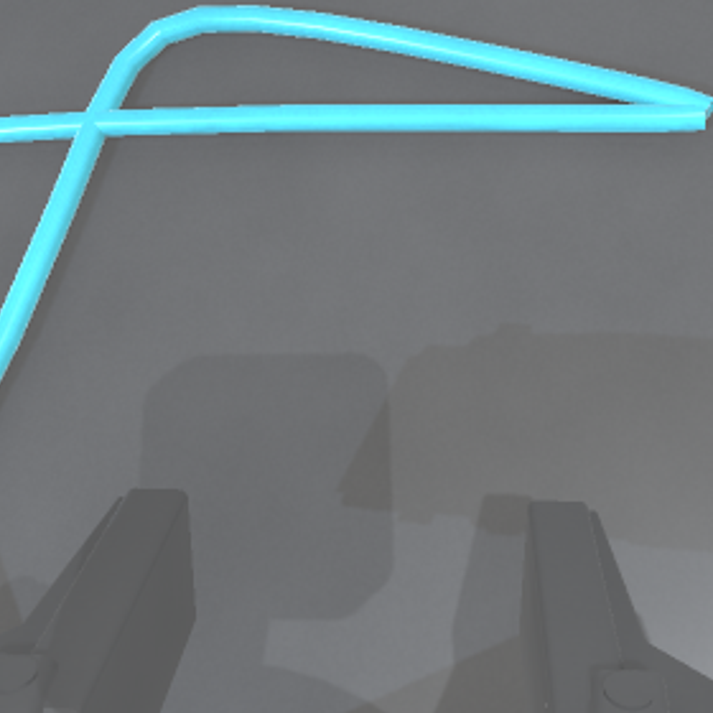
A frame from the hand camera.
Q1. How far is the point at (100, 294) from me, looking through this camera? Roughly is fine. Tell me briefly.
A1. 176 millimetres, roughly.

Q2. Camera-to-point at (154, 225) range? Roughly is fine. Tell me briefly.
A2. 178 millimetres, roughly.

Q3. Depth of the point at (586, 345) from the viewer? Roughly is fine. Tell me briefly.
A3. 156 millimetres, roughly.

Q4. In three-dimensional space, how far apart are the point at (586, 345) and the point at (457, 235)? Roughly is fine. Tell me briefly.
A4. Around 29 millimetres.

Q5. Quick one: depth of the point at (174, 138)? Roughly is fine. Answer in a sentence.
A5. The depth is 183 millimetres.

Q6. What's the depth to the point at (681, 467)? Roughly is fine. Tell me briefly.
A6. 148 millimetres.

